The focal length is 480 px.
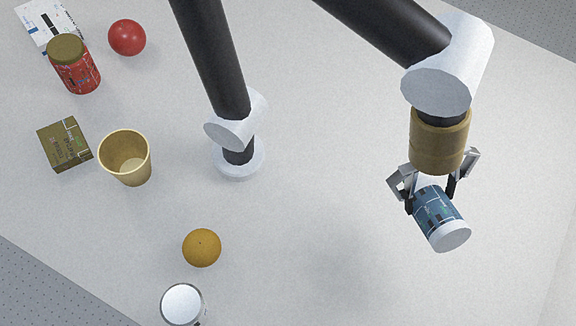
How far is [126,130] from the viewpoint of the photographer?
862 millimetres

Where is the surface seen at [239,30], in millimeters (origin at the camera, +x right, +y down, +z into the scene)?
(-111, -302, 1089)

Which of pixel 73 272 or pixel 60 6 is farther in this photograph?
pixel 60 6

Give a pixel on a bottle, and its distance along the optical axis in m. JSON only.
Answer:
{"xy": [438, 216], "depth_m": 0.699}

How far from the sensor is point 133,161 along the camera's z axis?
93.5cm

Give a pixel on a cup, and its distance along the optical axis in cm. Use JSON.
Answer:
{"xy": [126, 156], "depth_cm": 92.5}

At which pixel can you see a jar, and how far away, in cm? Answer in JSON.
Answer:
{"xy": [73, 63], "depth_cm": 90.3}

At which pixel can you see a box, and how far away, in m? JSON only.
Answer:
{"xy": [64, 145], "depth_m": 0.911}

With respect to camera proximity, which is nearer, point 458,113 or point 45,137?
point 458,113

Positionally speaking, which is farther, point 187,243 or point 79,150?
point 79,150

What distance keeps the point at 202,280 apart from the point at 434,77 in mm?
557

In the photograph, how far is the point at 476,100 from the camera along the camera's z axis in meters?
1.059

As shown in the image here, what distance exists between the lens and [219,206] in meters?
0.914

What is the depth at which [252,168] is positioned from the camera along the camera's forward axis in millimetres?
914

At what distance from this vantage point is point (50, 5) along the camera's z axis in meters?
1.029

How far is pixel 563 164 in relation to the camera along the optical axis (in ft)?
3.307

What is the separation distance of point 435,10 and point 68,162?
89.3 centimetres

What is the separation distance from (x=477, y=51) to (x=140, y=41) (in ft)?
2.367

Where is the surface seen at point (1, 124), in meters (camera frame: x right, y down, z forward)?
(-0.572, -0.076, 0.950)

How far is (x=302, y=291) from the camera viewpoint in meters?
0.860

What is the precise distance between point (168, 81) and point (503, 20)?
175.5 cm
